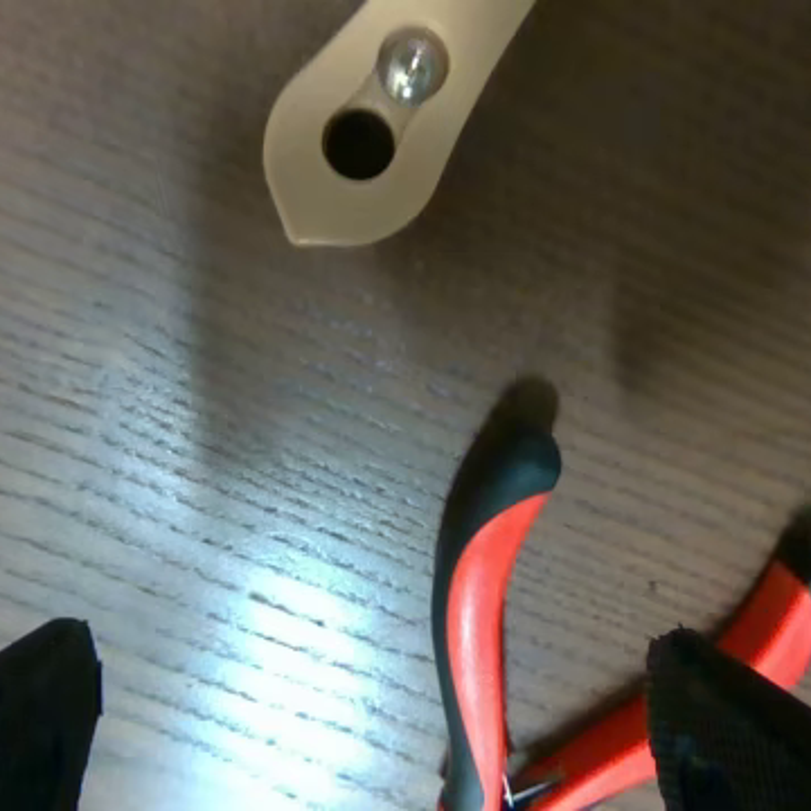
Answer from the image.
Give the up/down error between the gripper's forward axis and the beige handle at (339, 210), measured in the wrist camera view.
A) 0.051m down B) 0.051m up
B)
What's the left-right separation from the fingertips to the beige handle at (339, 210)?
0.005m left.
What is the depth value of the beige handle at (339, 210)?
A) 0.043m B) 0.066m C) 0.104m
C)
